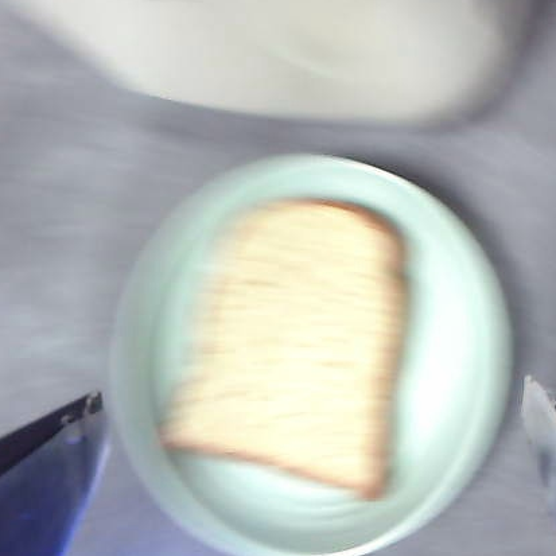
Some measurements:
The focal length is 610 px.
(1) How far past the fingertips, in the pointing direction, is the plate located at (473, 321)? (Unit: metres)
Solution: 0.137 m
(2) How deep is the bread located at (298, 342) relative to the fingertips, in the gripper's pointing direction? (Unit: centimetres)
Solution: 15.4 cm
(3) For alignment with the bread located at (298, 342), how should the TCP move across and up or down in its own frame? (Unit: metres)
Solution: 0.011 m left, then 0.059 m down
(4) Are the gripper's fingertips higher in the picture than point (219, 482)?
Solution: Yep
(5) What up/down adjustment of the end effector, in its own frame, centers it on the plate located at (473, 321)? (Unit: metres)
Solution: 0.040 m down
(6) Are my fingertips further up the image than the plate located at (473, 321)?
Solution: Nope
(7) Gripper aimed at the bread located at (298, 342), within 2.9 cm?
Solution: Nope
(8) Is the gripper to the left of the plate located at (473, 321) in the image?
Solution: Yep
